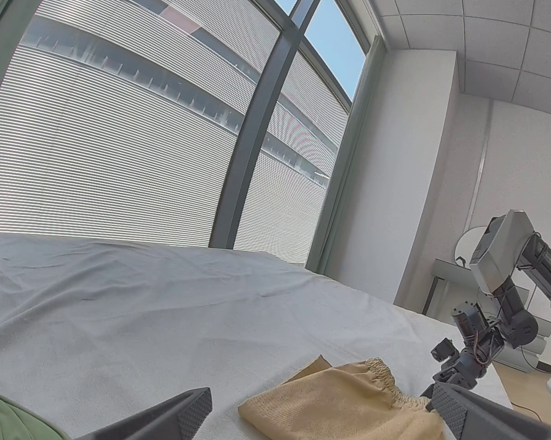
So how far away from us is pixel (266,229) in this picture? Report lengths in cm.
About 180.7 cm.
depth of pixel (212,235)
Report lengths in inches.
About 61.9 in.
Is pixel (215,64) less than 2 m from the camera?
Yes.
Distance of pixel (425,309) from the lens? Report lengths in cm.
About 207.9 cm.
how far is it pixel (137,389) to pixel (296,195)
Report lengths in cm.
About 184.4 cm.
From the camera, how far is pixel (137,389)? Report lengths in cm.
About 23.2 cm.
